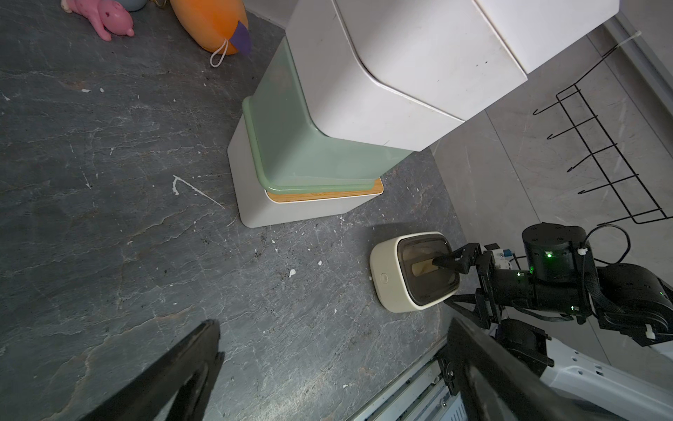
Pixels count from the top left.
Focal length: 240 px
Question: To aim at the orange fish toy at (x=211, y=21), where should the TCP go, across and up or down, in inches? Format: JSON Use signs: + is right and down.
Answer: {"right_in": -7, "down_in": -6}

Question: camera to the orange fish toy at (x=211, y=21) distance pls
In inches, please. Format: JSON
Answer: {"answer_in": 13}

